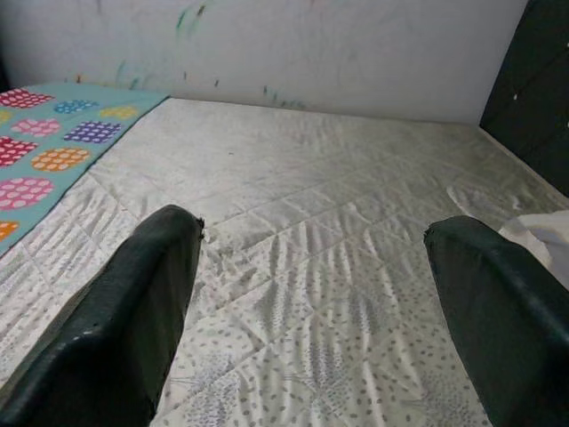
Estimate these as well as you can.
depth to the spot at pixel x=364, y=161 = 106.4 cm
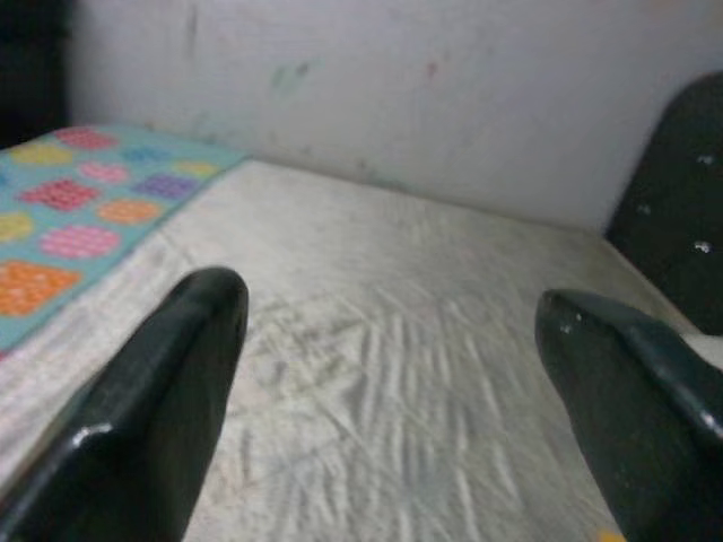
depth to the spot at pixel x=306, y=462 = 54.6 cm
